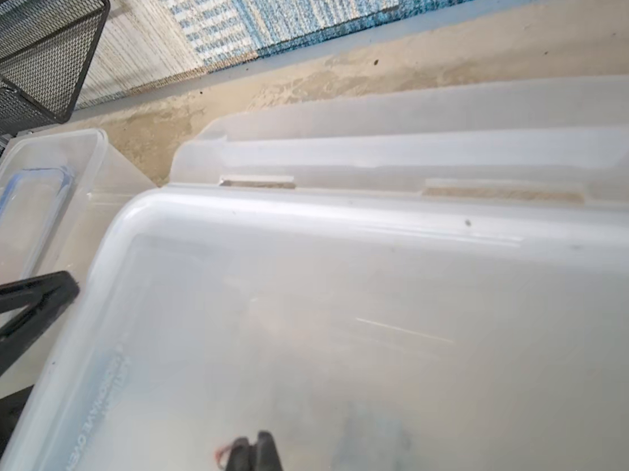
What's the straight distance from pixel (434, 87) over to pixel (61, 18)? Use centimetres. around 37.8 centimetres
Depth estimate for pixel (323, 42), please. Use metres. around 0.364 metres
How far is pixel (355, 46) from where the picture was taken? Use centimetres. around 32.2 centimetres
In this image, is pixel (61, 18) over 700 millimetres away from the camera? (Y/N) N
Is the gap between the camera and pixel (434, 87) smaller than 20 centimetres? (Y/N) N
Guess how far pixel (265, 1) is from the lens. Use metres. around 0.346 metres
